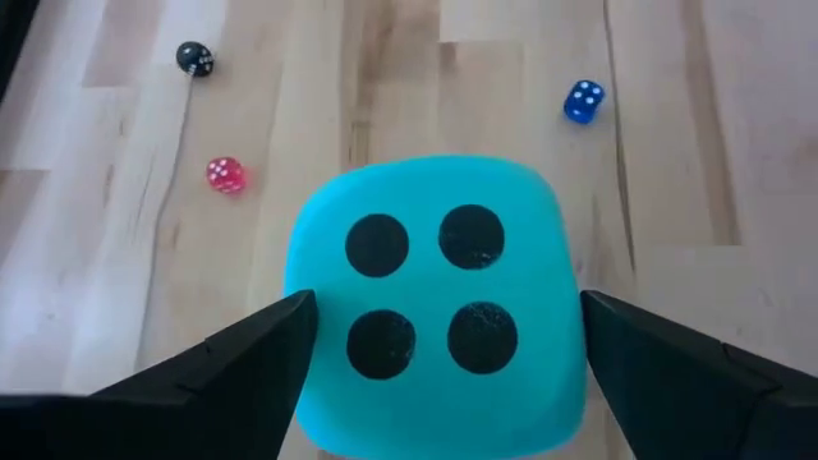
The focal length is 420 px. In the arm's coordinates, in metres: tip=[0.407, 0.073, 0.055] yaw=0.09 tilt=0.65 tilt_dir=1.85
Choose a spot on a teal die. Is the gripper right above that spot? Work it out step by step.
Teal die: pixel (430, 260)
Going straight down, the gripper lands at: (450, 306)
Offset right in the image ≈ -0.005 m
Offset up in the image ≈ 0.011 m
Image right, in the arm's axes = (cos(yaw), sin(yaw)) = (cos(0.09), sin(0.09)) = (0.996, 0.090)
Image up, in the arm's axes = (-sin(yaw), cos(yaw)) = (-0.090, 0.996)
Move = offset right · image right + offset up · image up = -0.005 · (0.996, 0.090) + 0.011 · (-0.090, 0.996) = (-0.006, 0.011) m
New position = tip + move = (0.407, 0.073) + (-0.006, 0.011) = (0.401, 0.084) m
Length of the move = √((-0.006)² + 0.011²) = 0.013 m
Lined up (within 0.02 m)? 0.013 < 0.02, so yes
